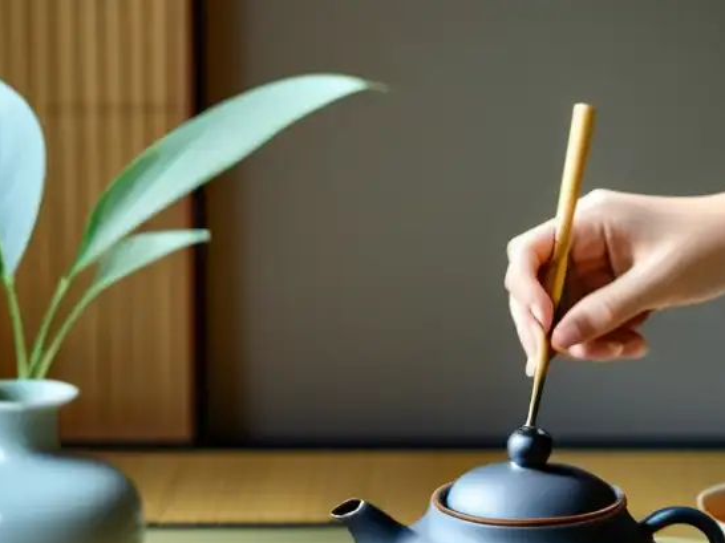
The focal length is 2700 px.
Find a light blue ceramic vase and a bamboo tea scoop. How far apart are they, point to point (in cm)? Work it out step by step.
Light blue ceramic vase: at (20, 518), depth ~ 149.1 cm
Bamboo tea scoop: at (563, 242), depth ~ 134.9 cm
Difference across the image ~ 32.8 cm
Depth difference = 149.1 - 134.9 = 14.2 cm
Distance = sqrt(difference across the image**2 + depth difference**2) = sqrt(32.8**2 + 14.2**2) = 35.7 cm
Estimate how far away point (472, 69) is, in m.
2.034
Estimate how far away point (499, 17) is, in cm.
202.1
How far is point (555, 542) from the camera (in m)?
1.264
